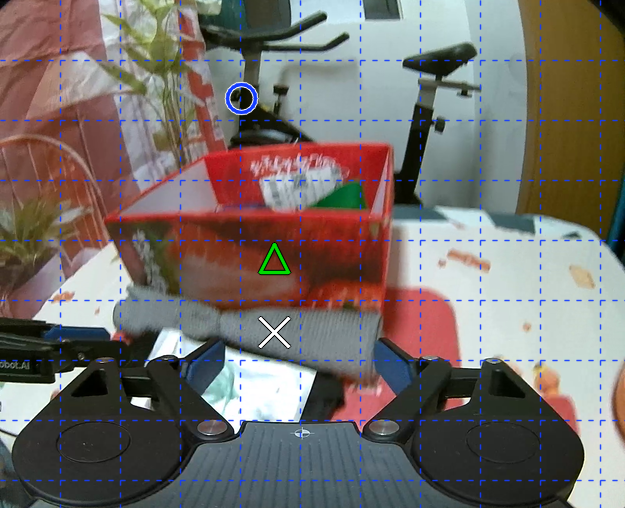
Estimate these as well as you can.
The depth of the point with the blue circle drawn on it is 0.880 m.
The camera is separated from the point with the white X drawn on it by 0.241 m.
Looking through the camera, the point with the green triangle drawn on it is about 0.235 m away.
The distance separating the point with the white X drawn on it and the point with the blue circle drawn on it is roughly 0.939 m.
